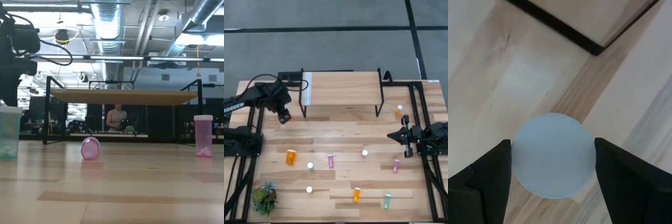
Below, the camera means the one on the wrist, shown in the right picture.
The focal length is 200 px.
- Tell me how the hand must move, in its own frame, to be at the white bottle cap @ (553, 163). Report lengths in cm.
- Right by 0.0 cm / down by 0.2 cm / back by 1.1 cm.
